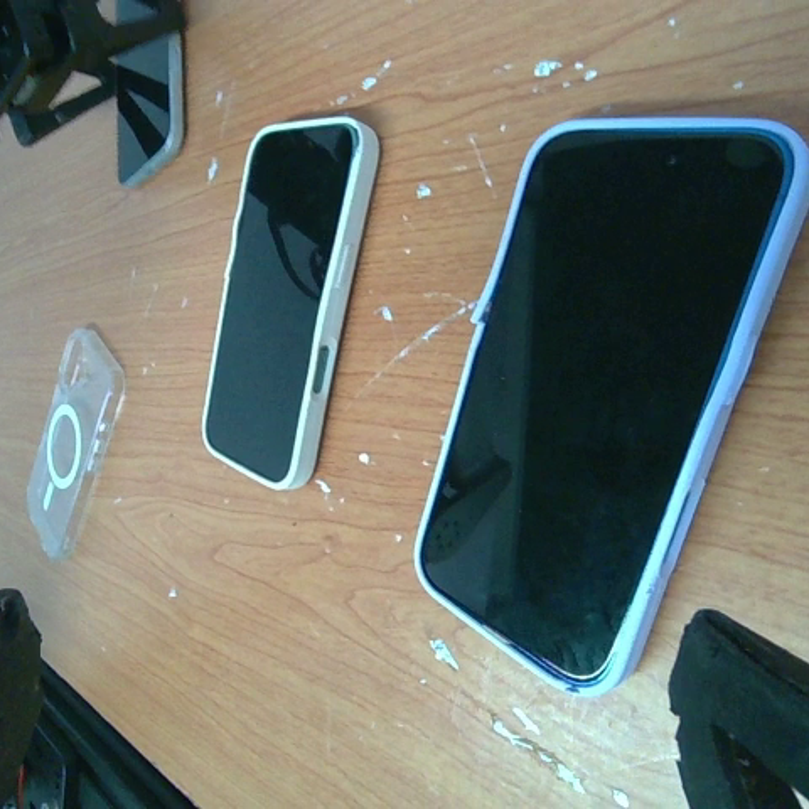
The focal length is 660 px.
the phone case at <675, 526> width across: 75 mm
the white case at <363, 167> to the phone case at <675, 526> dist: 167 mm
longest extent of the phone case at <675, 526>: 152 mm
nearest pick (the white case at <363, 167>, the phone case at <675, 526>): the phone case
